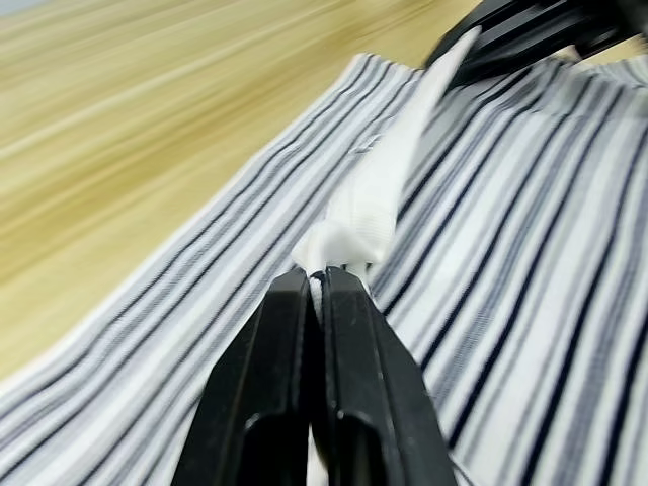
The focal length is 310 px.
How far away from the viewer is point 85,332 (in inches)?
5.49

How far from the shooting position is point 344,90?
250 millimetres

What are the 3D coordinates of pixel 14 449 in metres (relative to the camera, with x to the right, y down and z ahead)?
(-0.118, 0.071, 0.112)

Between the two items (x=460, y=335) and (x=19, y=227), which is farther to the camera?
(x=19, y=227)

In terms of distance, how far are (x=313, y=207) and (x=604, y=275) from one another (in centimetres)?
14.0

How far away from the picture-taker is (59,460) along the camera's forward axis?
109mm

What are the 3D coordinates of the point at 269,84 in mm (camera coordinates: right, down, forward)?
(-50, -154, 269)

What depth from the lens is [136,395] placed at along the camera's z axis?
0.121 metres

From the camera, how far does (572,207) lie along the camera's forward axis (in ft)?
0.509

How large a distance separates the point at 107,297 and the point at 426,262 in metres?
0.155

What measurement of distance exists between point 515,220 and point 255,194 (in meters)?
0.143

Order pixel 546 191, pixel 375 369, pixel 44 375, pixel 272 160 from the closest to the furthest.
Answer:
pixel 375 369
pixel 44 375
pixel 546 191
pixel 272 160

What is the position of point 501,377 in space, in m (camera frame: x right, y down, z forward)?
(0.066, 0.045, 0.117)

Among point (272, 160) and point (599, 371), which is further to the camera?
point (272, 160)

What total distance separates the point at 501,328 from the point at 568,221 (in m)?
0.071

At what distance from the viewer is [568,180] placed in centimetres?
16.5

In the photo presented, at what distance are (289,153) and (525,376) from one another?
179 millimetres

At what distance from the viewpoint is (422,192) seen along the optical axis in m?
0.169

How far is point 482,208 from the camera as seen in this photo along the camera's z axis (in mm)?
160

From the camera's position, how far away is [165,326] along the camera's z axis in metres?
0.138

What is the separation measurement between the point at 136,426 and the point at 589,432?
0.162m

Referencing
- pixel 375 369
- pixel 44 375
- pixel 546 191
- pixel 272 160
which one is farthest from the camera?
pixel 272 160

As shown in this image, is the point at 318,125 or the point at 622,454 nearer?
the point at 622,454
